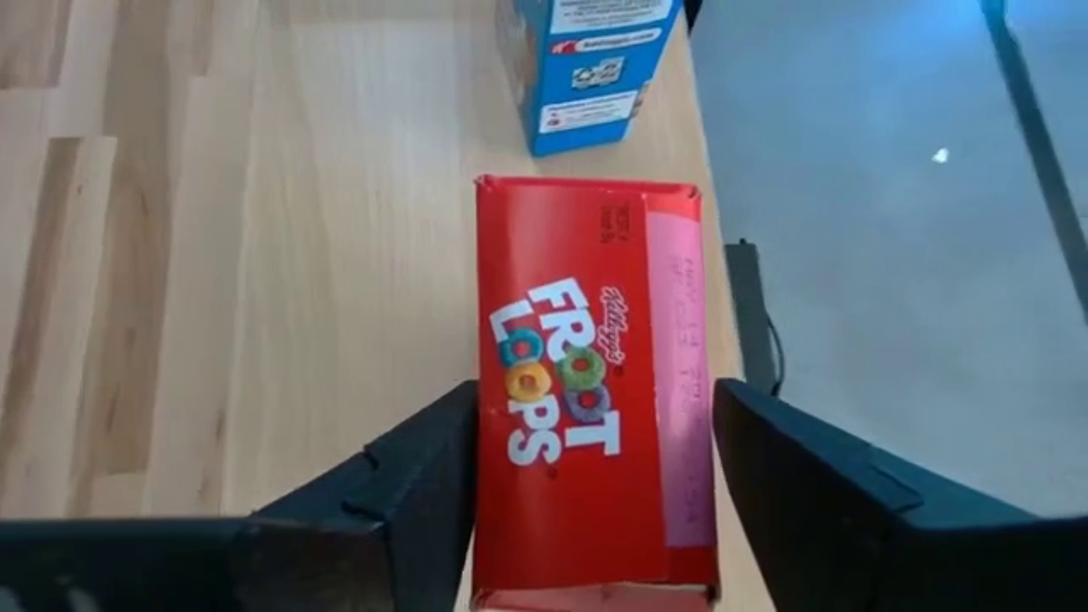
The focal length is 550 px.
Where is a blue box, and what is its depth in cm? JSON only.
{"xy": [580, 45], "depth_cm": 17.0}
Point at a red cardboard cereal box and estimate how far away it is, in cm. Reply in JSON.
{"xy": [595, 515], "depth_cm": 8.2}
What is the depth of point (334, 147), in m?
0.23
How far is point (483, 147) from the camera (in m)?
0.23
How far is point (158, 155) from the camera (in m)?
0.38
